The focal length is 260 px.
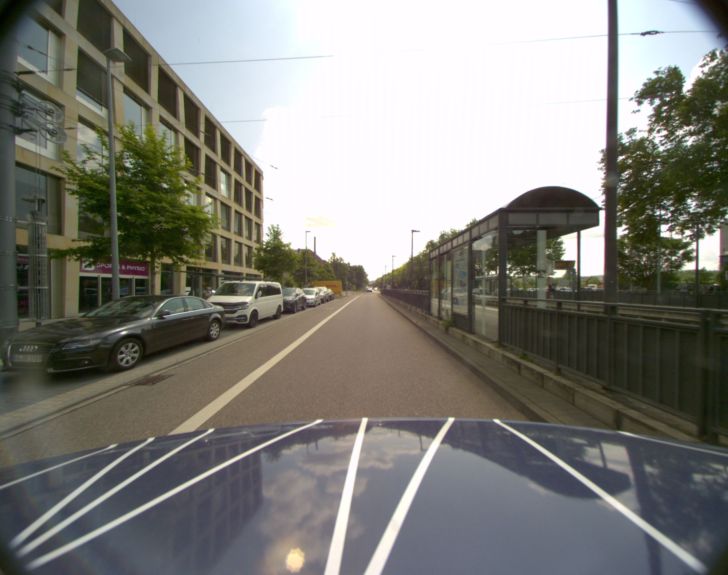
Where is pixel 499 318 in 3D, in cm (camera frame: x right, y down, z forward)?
(242, 51, 462)

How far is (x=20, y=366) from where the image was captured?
4125mm

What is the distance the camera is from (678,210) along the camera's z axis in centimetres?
1932

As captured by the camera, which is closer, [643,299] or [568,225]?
[568,225]

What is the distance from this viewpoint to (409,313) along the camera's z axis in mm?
14172

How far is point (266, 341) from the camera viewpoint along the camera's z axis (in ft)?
27.7

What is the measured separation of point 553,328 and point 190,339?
7.86 m

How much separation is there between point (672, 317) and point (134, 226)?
2267 centimetres

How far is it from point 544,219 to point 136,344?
8.37 metres

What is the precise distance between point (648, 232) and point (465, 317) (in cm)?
2552

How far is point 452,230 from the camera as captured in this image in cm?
6973

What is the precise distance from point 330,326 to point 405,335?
3.93 metres

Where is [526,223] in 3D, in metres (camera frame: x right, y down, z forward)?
(2.90, -1.21, 4.61)

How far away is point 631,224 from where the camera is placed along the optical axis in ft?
71.9

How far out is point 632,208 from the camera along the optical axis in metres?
19.7

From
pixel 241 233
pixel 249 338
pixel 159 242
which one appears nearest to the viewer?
pixel 249 338

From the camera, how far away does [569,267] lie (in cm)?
2118

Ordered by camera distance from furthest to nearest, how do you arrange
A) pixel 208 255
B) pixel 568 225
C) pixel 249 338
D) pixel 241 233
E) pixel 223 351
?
pixel 241 233
pixel 208 255
pixel 249 338
pixel 223 351
pixel 568 225

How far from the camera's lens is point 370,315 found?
15.0 m

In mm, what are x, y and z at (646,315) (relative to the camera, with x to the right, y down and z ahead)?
(13302, 1171, 12086)

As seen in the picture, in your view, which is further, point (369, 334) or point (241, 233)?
point (241, 233)

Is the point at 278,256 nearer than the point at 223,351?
No

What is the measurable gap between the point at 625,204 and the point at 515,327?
25608 mm
